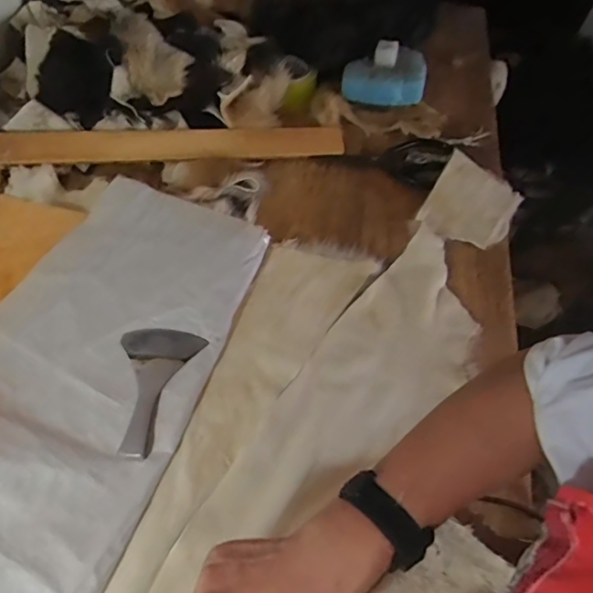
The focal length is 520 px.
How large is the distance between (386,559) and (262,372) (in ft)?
0.804

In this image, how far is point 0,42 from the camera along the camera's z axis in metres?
0.740

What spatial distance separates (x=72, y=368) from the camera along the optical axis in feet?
1.715

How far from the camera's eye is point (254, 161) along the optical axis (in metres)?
0.739

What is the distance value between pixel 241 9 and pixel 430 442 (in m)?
0.853

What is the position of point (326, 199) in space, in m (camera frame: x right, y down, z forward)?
(0.041, -0.131, 0.701)

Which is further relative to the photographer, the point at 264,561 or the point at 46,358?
the point at 46,358

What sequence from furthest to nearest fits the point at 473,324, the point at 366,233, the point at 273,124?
the point at 273,124
the point at 366,233
the point at 473,324

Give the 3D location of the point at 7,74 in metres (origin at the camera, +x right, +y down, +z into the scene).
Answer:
(-0.415, -0.319, 0.733)

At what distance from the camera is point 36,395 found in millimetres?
500

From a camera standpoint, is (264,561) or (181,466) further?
(181,466)

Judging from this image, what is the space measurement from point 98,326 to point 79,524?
0.655 ft

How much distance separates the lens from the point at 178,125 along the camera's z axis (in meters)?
0.735

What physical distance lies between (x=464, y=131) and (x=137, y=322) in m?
0.611

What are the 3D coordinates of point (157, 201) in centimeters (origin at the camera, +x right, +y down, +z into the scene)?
(-17.1, -11.7, 63.2)

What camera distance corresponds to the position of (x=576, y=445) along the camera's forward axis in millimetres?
352

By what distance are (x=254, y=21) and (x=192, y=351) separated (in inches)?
27.22

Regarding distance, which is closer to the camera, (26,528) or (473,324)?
(26,528)

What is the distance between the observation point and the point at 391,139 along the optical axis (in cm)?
79.6

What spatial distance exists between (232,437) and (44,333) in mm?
230

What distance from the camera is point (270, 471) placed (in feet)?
1.584

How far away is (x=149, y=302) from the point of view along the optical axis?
563 millimetres

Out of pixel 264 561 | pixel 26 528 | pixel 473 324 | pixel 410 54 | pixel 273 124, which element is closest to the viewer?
pixel 264 561
